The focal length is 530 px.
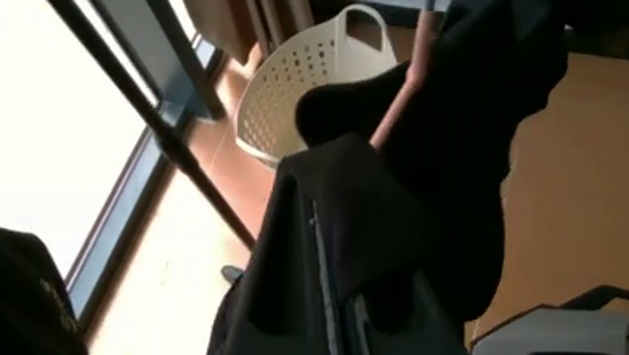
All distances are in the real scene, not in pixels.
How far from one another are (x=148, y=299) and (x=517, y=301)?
0.95 m

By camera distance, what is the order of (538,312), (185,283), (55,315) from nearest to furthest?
(55,315) < (538,312) < (185,283)

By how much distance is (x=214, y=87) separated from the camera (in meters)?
1.72

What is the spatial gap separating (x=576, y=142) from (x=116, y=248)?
50.44 inches

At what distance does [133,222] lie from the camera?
1.51 m

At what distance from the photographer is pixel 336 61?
1.39m

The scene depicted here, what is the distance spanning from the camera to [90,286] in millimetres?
1404

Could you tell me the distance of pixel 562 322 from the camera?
3.261 ft

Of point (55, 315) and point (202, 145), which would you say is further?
point (202, 145)

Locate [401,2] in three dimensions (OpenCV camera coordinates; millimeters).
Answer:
(248, -501, 1527)

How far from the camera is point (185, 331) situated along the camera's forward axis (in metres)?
1.35

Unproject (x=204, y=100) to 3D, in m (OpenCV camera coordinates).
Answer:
(-0.332, -0.232, 1.565)

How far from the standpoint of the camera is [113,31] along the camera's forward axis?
1.33m

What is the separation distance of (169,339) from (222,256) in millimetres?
261

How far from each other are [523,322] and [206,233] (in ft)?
2.81

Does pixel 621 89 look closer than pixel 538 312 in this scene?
No

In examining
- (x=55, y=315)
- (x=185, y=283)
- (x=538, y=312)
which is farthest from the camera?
(x=185, y=283)

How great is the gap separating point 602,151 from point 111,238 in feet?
4.40

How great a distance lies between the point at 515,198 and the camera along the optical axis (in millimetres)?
1336

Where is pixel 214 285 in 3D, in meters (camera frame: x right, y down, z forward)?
(-0.271, 0.290, 1.388)

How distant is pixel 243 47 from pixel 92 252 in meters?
0.76

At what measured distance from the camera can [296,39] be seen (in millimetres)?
1329
